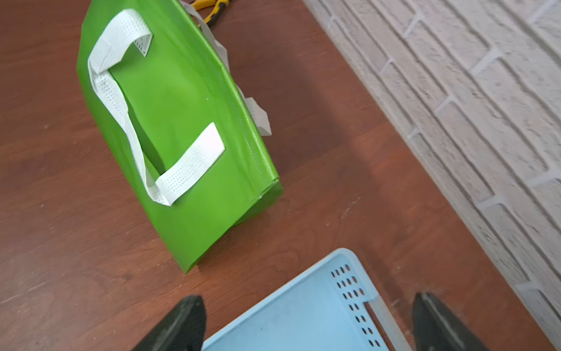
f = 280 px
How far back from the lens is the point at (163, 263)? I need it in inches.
14.9 inches
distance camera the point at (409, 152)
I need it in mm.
513 millimeters
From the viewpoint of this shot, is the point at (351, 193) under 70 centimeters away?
yep
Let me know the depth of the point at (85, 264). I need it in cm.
36.8 centimeters
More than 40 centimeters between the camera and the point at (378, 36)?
yep
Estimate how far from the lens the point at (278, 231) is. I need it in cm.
41.6 centimeters
